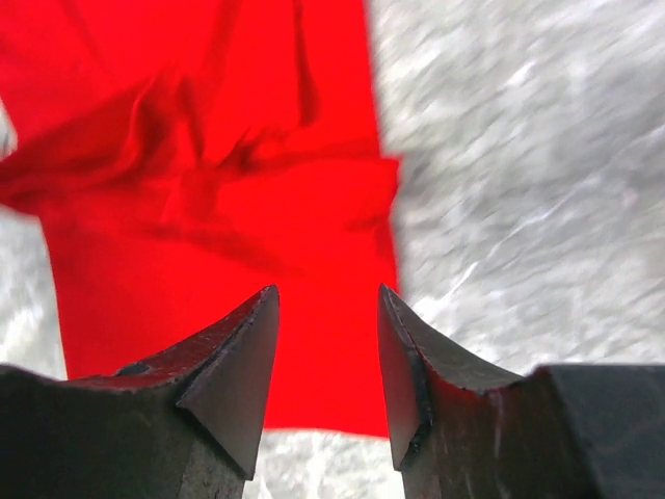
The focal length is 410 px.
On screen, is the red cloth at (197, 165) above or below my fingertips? Above
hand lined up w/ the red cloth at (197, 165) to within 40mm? No
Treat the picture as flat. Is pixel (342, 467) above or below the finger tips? Below
